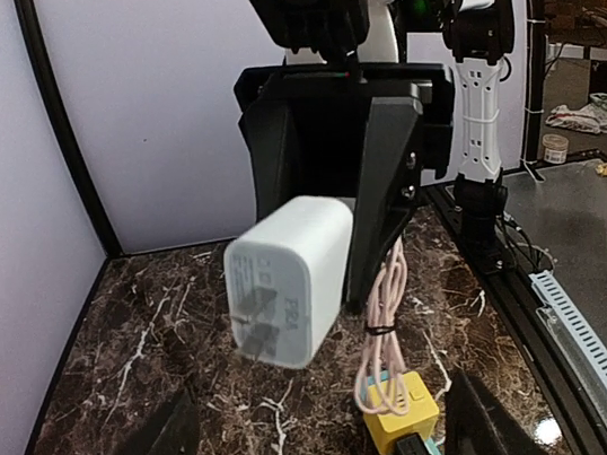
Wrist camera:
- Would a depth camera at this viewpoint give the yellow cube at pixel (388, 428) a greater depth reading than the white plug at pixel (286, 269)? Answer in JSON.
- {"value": "yes"}
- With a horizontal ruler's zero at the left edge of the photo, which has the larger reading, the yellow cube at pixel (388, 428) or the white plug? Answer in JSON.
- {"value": "the yellow cube"}
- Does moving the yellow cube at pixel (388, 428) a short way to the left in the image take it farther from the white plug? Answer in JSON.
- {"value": "no"}
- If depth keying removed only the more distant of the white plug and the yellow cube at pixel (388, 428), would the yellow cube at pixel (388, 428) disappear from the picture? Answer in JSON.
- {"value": "yes"}
